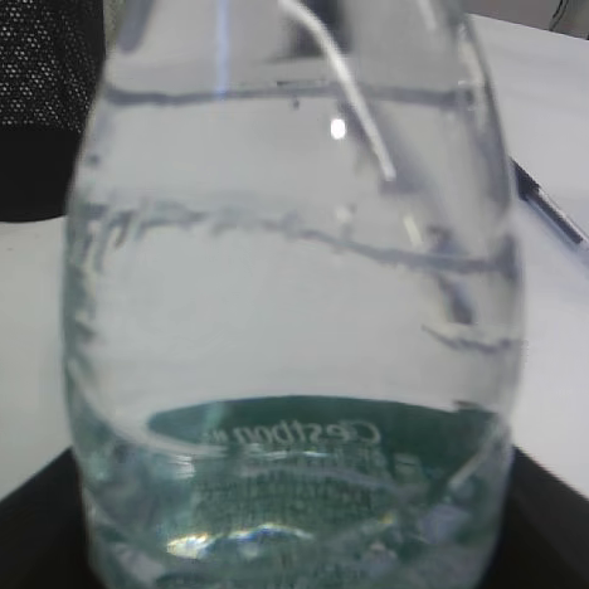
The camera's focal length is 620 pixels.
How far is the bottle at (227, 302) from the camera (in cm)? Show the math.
True size ≈ 18.9 cm
Endpoints: (64, 302), (520, 302)
Size in the image = 520 − 64 = 456 px
Distance from the camera = focal length × true size / size in the image = 620 × 18.9 / 456 = 25.7 cm
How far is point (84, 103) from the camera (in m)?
0.256
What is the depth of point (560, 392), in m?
0.233
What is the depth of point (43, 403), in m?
0.195
